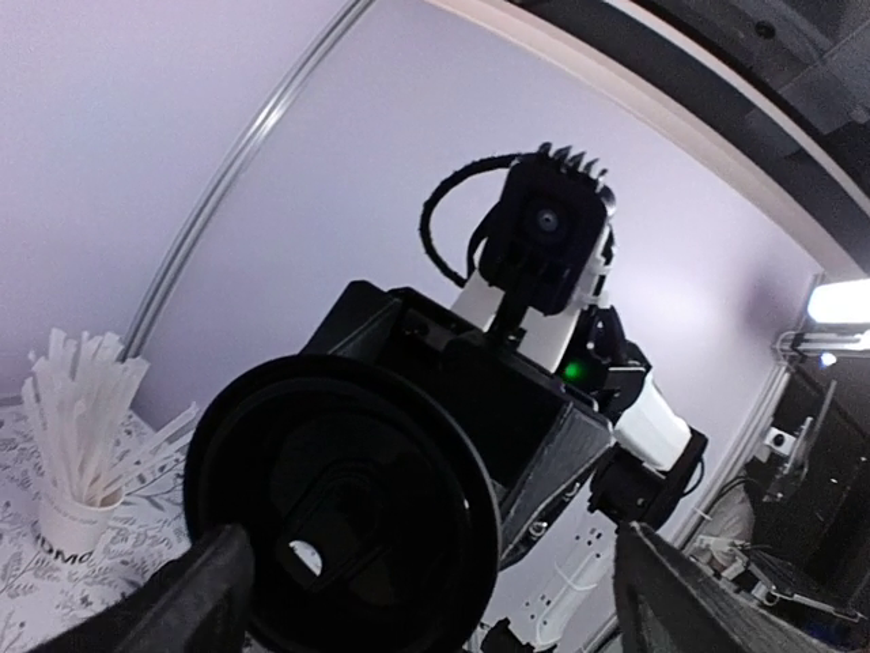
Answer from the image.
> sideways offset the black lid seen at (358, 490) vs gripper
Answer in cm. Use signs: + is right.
-2.0
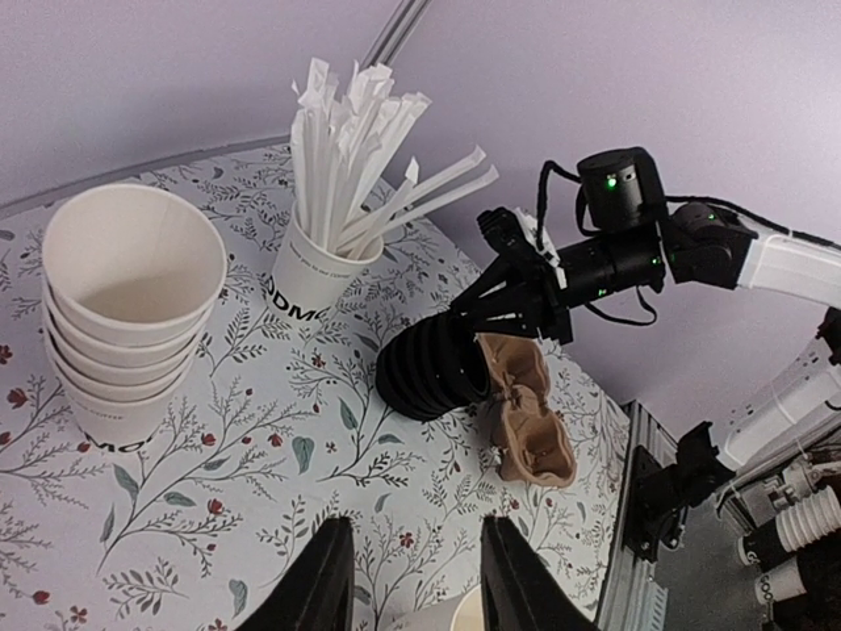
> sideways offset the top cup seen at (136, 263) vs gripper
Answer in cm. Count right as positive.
-15.4
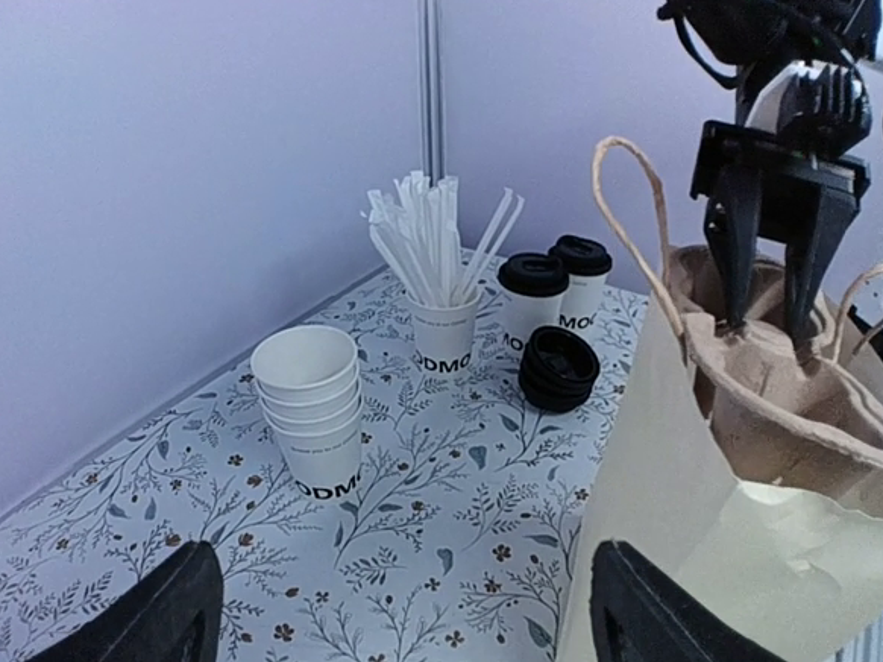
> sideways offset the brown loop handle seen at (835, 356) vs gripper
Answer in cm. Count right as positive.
21.9
